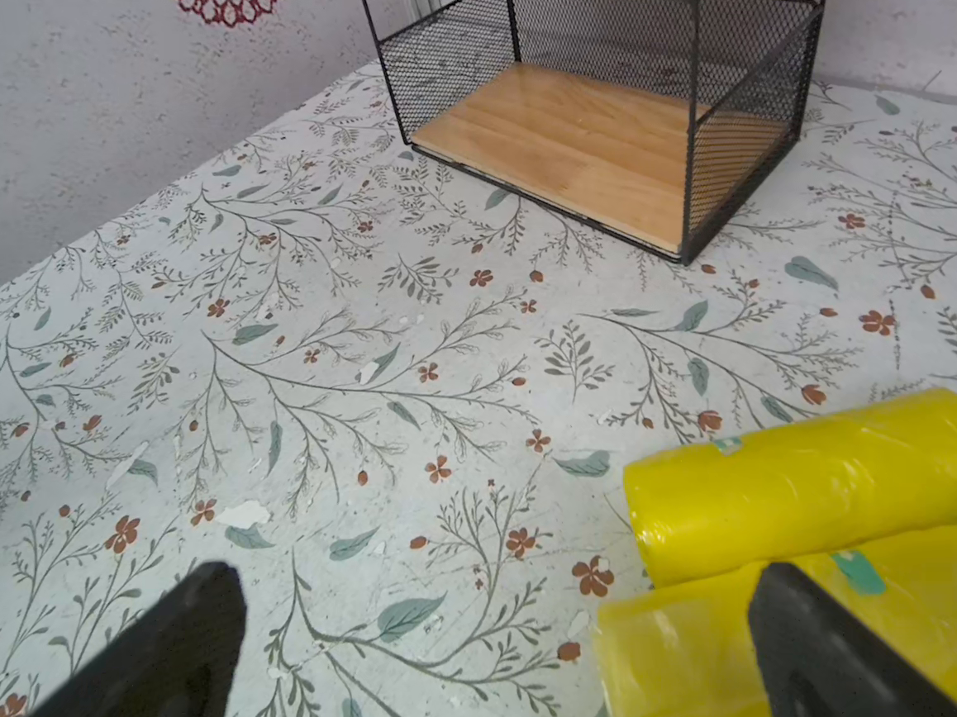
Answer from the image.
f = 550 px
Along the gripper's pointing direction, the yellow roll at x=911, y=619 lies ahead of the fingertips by 1.9 inches.
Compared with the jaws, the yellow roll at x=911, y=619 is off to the right.
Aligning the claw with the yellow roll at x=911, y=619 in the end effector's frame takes 5.0 inches to the right and 3.0 inches down.
